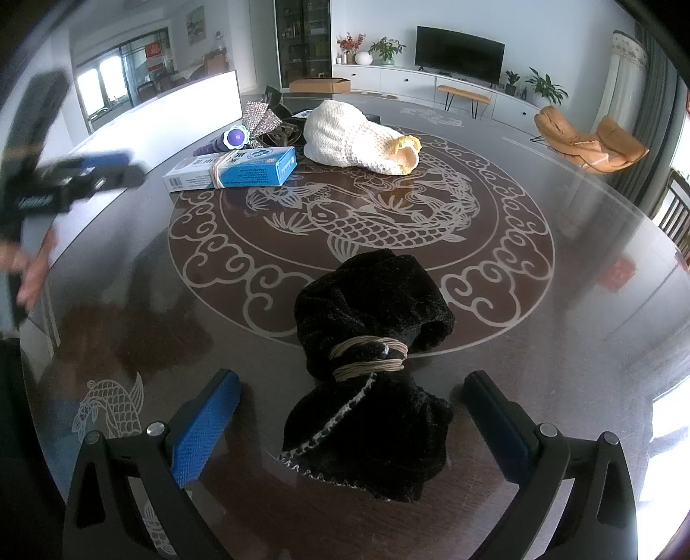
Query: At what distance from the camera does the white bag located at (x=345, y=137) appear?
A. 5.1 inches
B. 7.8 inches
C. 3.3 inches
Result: B
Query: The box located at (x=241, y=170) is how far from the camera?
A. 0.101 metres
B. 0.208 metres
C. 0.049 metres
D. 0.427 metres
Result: B
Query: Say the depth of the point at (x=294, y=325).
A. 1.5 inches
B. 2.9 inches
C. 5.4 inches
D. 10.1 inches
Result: C
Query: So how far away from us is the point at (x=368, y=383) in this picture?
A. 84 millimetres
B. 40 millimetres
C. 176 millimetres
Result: A
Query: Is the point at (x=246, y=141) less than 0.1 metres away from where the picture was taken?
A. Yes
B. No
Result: B
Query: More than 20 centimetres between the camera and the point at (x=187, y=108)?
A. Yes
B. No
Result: A
